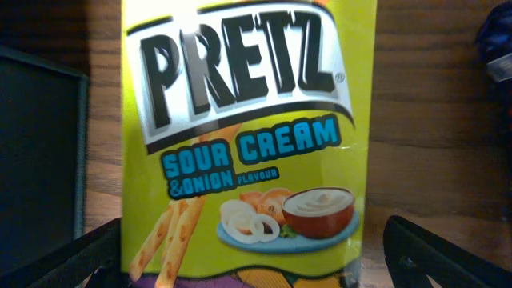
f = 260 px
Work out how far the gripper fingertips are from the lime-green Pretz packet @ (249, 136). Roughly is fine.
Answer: The gap is 4 cm.
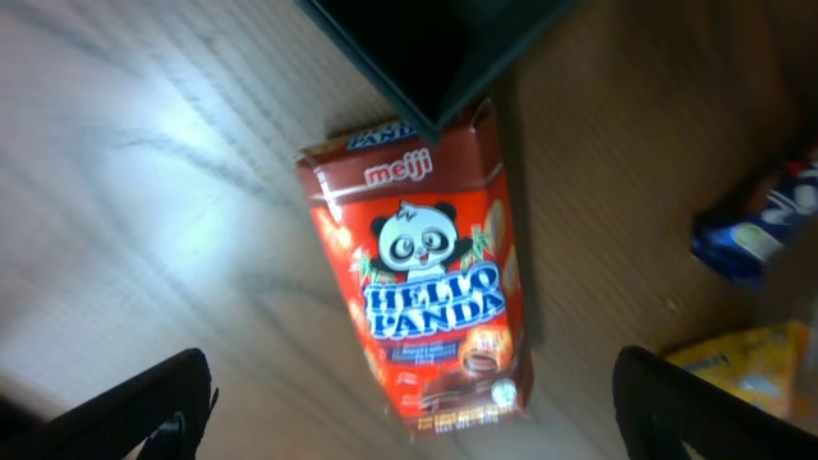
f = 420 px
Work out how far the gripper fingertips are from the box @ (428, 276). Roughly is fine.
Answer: The gap is 7 cm.
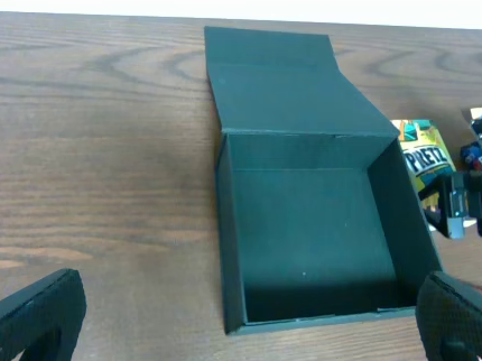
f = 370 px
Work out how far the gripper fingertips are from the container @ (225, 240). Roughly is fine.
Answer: The gap is 27 cm.
